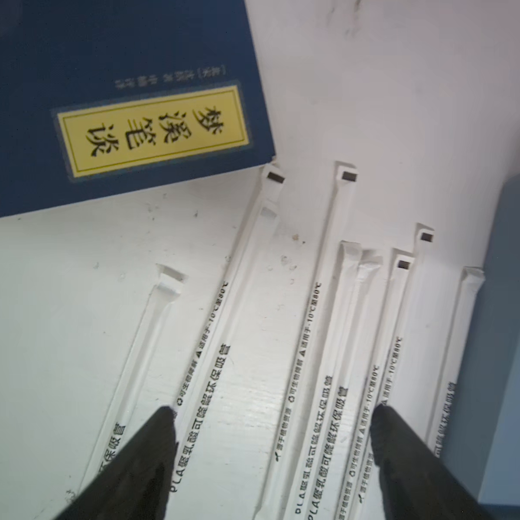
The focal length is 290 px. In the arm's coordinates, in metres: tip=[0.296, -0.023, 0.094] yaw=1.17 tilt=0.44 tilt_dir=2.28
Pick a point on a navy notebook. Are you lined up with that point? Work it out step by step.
Navy notebook: pixel (36, 105)
Going straight down, the gripper lands at: (253, 330)
Error right in the image ≈ -0.106 m
Error up in the image ≈ 0.116 m
Image right, in the arm's axes = (cos(yaw), sin(yaw)) = (cos(1.17), sin(1.17)) = (0.390, 0.921)
Image up, in the arm's axes = (-sin(yaw), cos(yaw)) = (-0.921, 0.390)
Move = error right × image right + error up × image up = -0.106 × (0.390, 0.921) + 0.116 × (-0.921, 0.390) = (-0.148, -0.052) m
Target = tip + move = (0.296, -0.023) + (-0.148, -0.052) = (0.148, -0.075) m
Distance to move = √((-0.148)² + (-0.052)²) = 0.157 m
Lined up (within 0.02 m)? 0.157 ≥ 0.02, so no
